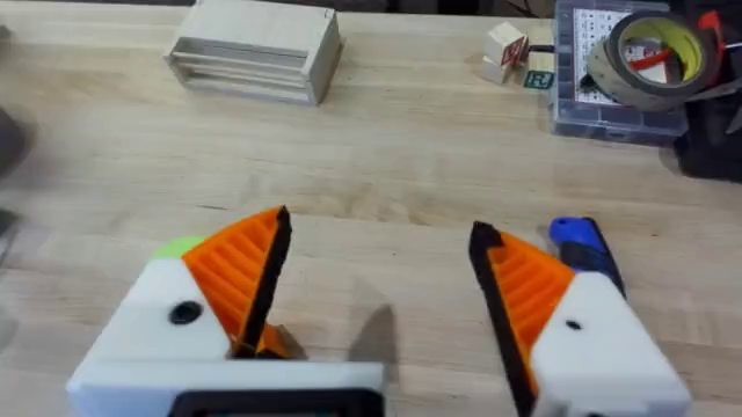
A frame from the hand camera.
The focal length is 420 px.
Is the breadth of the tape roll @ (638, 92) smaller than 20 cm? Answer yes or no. yes
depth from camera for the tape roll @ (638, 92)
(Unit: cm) Somewhere near 42.0 cm.
